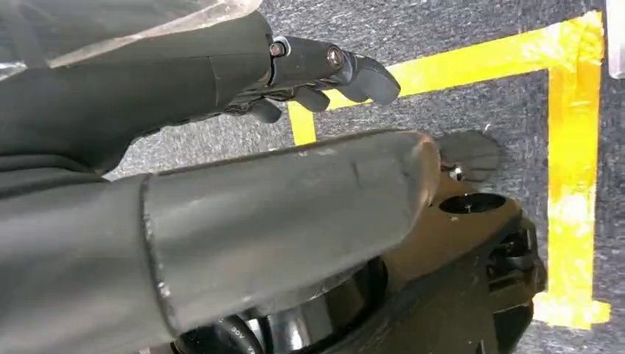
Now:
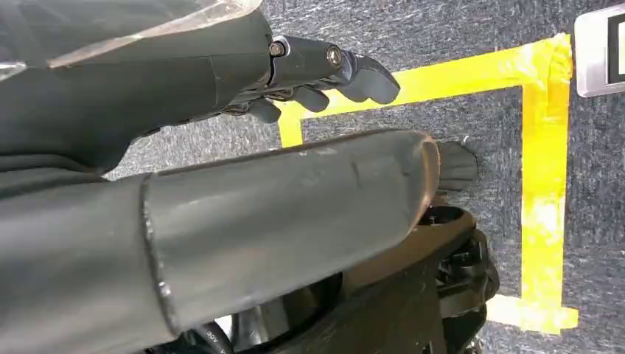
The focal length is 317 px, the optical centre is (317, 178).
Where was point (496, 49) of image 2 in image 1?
[520, 31]
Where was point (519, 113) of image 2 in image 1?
[546, 99]
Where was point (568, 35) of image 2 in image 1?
[599, 13]
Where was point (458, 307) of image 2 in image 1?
[507, 302]
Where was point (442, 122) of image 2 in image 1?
[462, 110]
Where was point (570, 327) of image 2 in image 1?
[601, 322]
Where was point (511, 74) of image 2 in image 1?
[536, 57]
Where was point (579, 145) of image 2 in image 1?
[611, 130]
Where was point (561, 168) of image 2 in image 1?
[592, 155]
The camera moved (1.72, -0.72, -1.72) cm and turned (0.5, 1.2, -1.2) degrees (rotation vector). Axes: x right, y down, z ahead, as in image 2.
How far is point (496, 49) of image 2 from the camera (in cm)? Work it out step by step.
Match in image 1: (520, 31)
Lens distortion: small
Without the rotation = (520, 31) rotated by (-0.5, -1.2, 1.2) degrees = (513, 40)
Shift in x = 513 - 496 = 17 px
Pixels from centre = 513 - 317 = 196 px
Depth = (focal length * move right - pixels from centre * move ahead) / shift = (317 * 1.72 - 196 * (-1.72)) / 17 = (545.24 - (-337.12)) / 17 = 882.36 / 17 = 51.9 cm
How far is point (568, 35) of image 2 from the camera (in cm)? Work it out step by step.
Match in image 1: (599, 13)
Lens distortion: small
Without the rotation = (599, 13) rotated by (-0.5, -1.2, 1.2) degrees = (589, 25)
Shift in x = 589 - 568 = 21 px
Pixels from centre = 589 - 317 = 272 px
Depth = (focal length * move right - pixels from centre * move ahead) / shift = (317 * 1.72 - 272 * (-1.72)) / 21 = (545.24 - (-467.84)) / 21 = 1013.08 / 21 = 48.2 cm
